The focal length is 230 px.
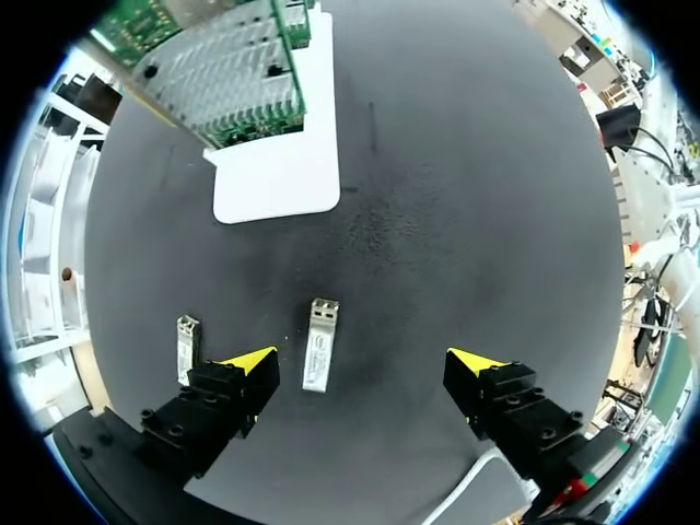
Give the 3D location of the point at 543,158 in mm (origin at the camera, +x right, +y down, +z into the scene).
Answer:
(159, -96, 137)

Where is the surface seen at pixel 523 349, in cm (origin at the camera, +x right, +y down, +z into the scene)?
(12.4, 6.3, 13.5)

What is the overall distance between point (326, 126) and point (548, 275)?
0.637ft

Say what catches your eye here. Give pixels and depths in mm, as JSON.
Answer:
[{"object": "black mat", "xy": [461, 218], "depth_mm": 133}]

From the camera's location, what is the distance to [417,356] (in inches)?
5.19

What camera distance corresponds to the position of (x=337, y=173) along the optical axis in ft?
0.41

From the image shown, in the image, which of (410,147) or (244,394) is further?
(410,147)

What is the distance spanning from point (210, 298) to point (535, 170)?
261 mm

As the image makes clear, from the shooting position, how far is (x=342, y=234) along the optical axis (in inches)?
5.11

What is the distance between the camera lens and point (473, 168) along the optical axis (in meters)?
0.13

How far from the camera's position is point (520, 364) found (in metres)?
0.07

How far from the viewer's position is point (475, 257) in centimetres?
13.3

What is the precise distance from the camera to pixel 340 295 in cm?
13.0

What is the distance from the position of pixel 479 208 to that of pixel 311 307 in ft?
0.41

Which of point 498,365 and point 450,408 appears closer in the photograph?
point 498,365

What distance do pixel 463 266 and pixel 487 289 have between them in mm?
24

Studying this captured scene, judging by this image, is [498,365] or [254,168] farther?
[254,168]

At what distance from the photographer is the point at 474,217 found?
133mm
